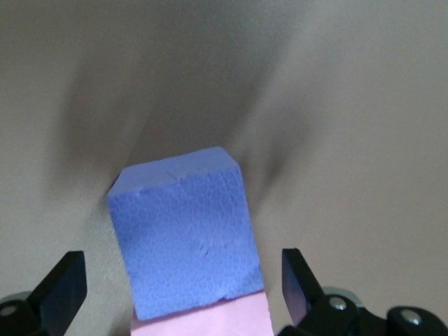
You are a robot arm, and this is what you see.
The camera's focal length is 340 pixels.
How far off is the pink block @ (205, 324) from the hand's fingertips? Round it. 0.03 m
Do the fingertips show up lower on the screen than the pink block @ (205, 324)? Nope
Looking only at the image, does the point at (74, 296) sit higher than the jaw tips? Nope
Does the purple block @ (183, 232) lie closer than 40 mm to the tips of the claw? Yep
